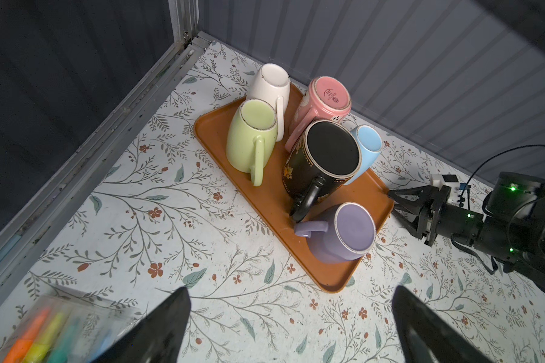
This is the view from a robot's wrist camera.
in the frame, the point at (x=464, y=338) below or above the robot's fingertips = below
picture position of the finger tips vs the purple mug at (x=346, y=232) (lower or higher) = lower
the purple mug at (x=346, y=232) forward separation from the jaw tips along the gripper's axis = 7.2in
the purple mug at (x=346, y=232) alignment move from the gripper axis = right 3.4in, down 4.5in
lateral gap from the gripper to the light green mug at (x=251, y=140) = left 2.2in
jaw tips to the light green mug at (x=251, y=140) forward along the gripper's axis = 9.3in
